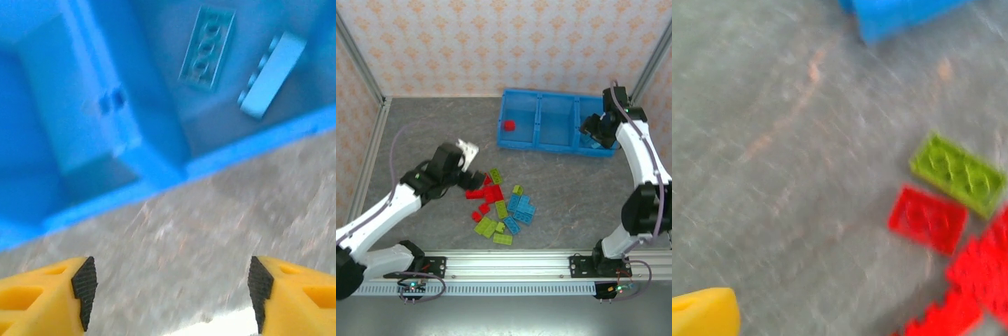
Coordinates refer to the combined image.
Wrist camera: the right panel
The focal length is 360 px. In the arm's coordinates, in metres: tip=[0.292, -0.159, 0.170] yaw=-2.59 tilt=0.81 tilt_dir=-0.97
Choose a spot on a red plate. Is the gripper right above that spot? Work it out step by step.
Red plate: at (931, 220)
Where the gripper would land: (910, 305)
Error right in the picture ≈ 0.015 m
Error up in the picture ≈ 0.055 m
Picture right, in the arm's axes = (cos(yaw), sin(yaw)) = (cos(-2.59), sin(-2.59)) = (-0.852, -0.524)
Picture up, in the arm's axes = (-sin(yaw), cos(yaw)) = (0.524, -0.852)
Move = error right · picture right + error up · picture up = 0.015 · (-0.852, -0.524) + 0.055 · (0.524, -0.852) = (0.016, -0.055) m
Goal = tip + move = (0.292, -0.159) + (0.016, -0.055) = (0.308, -0.214) m
Distance to move = √(0.016² + (-0.055)²) = 0.057 m
Lined up (within 0.02 m)? 0.057 ≥ 0.02, so no
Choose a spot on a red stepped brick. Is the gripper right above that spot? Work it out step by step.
Red stepped brick: at (933, 333)
Where the gripper would land: (910, 305)
Error right in the picture ≈ 0.014 m
Error up in the picture ≈ -0.016 m
Picture right, in the arm's axes = (cos(yaw), sin(yaw)) = (cos(-2.59), sin(-2.59)) = (-0.852, -0.524)
Picture up, in the arm's axes = (-sin(yaw), cos(yaw)) = (0.524, -0.852)
Move = error right · picture right + error up · picture up = 0.014 · (-0.852, -0.524) + (-0.016) · (0.524, -0.852) = (-0.020, 0.006) m
Goal = tip + move = (0.292, -0.159) + (-0.020, 0.006) = (0.272, -0.153) m
Distance to move = √((-0.020)² + 0.006²) = 0.021 m
Lined up (within 0.02 m)? 0.021 ≥ 0.02, so no
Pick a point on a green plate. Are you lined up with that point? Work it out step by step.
Green plate: at (957, 172)
Where the gripper would land: (910, 305)
Error right in the picture ≈ 0.036 m
Error up in the picture ≈ 0.088 m
Picture right, in the arm's axes = (cos(yaw), sin(yaw)) = (cos(-2.59), sin(-2.59)) = (-0.852, -0.524)
Picture up, in the arm's axes = (-sin(yaw), cos(yaw)) = (0.524, -0.852)
Move = error right · picture right + error up · picture up = 0.036 · (-0.852, -0.524) + 0.088 · (0.524, -0.852) = (0.015, -0.094) m
Goal = tip + move = (0.292, -0.159) + (0.015, -0.094) = (0.307, -0.253) m
Distance to move = √(0.015² + (-0.094)²) = 0.095 m
Lined up (within 0.02 m)? 0.095 ≥ 0.02, so no
